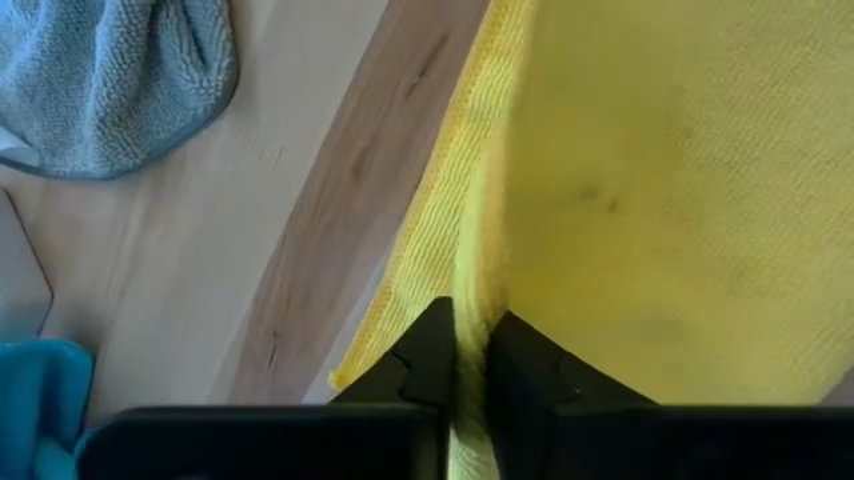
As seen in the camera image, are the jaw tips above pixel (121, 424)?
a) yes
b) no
a
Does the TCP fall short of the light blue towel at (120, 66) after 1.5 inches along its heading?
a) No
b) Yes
b
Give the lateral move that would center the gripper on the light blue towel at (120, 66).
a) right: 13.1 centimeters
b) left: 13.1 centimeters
b
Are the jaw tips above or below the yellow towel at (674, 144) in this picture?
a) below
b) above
a
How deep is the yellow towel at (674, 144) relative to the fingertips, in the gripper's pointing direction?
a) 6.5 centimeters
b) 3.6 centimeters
b
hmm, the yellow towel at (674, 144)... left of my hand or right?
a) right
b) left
a
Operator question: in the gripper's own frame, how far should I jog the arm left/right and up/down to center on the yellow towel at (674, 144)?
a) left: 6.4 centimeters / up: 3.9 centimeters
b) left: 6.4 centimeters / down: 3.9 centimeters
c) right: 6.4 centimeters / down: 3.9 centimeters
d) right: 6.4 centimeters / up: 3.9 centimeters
d
